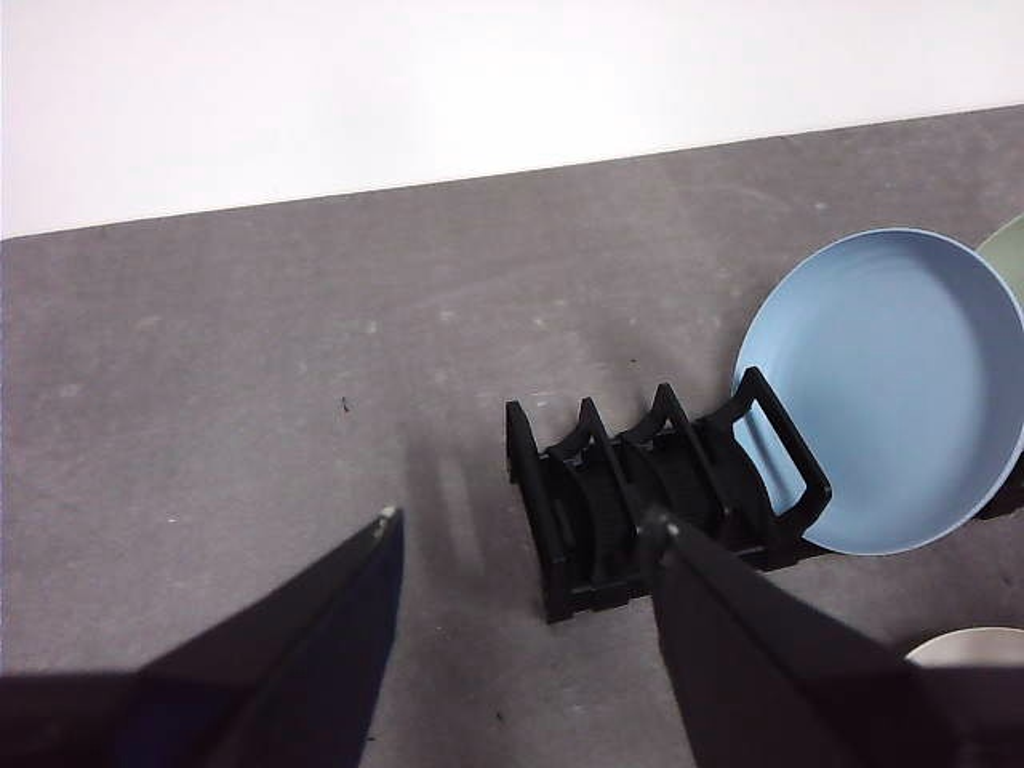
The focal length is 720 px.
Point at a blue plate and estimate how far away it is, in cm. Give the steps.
Position in the image: (887, 343)
Edge pixels: (833, 243), (957, 524)
Apparent span = √((957 - 833)² + (524 - 243)²) = 307 px
Real span ≈ 19.5 cm
Depth = focal length × real span / apparent span = 720 × 19.5 / 307 = 45.7 cm
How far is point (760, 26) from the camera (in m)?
0.753
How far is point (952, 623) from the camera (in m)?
0.465
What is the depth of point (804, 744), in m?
0.052
